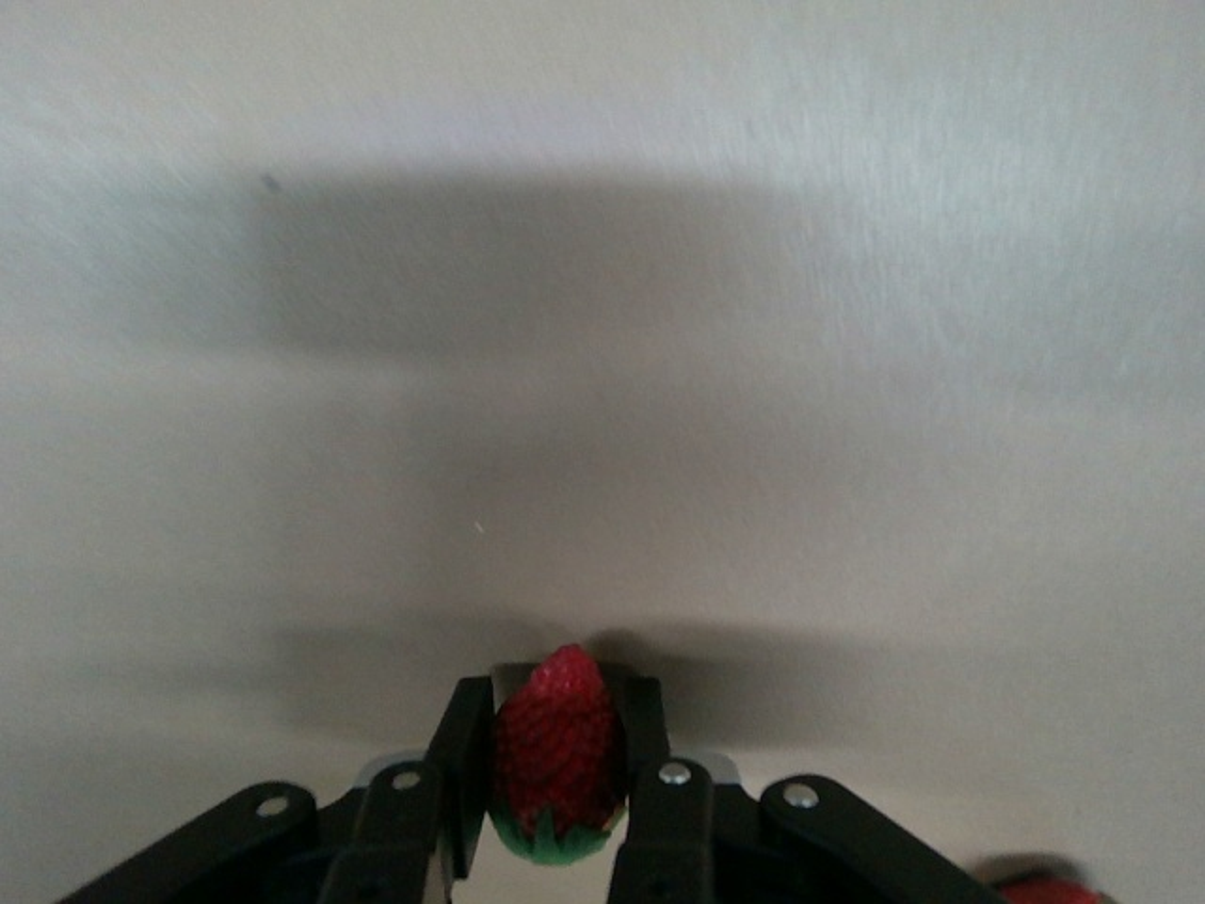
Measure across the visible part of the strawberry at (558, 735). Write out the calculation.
Actual size ≈ 3.8 cm
Opposite edges: (558, 650), (558, 861)
Size in pixels = 861 − 650 = 211 px
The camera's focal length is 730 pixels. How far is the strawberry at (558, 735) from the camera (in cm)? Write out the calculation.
Depth = focal length × actual size / size in pixels = 730 × 3.8 / 211 = 13.1 cm
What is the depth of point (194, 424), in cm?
15.1
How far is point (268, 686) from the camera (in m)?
0.168
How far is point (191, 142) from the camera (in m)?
0.134
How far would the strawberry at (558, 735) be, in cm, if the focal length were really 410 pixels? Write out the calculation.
Depth = focal length × actual size / size in pixels = 410 × 3.8 / 211 = 7.4 cm
